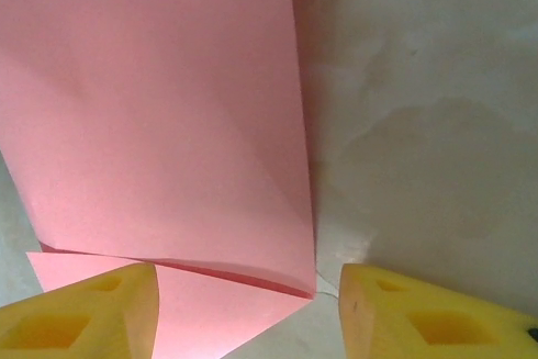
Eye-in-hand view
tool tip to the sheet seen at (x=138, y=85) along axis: 36 mm
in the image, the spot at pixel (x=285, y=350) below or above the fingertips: Below
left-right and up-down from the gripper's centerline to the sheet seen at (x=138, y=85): Left by 28 mm / up by 33 mm
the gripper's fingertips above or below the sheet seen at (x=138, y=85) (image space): Below
